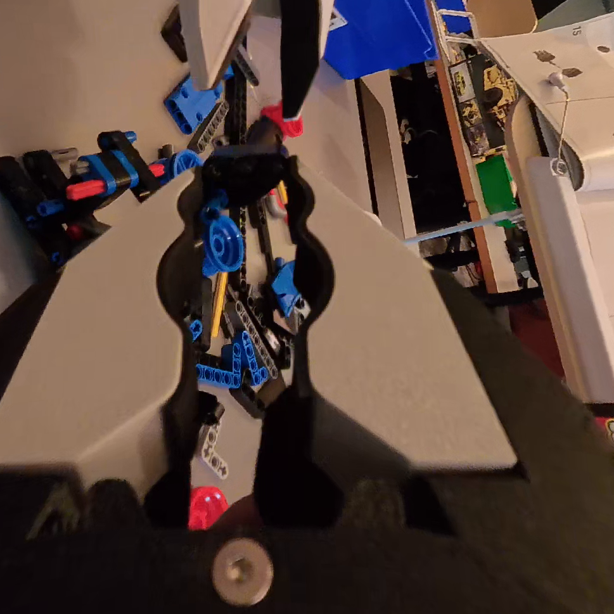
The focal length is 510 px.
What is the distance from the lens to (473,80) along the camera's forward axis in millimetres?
1937

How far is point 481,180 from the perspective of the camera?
79.35 inches

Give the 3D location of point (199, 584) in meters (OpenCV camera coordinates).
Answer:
(-0.011, 0.025, 0.053)

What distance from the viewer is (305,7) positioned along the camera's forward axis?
16.6 centimetres

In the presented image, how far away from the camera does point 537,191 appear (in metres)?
0.396

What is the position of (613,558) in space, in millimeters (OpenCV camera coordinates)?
(32, 25, 64)

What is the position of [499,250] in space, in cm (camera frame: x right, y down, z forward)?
(71.8, -24.8, 203.3)

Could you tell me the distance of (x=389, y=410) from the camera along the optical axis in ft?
0.245

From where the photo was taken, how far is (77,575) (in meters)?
0.052

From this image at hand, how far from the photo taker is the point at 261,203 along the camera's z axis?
330 millimetres

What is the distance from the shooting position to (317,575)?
2.17 inches

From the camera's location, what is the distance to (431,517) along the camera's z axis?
0.070 meters
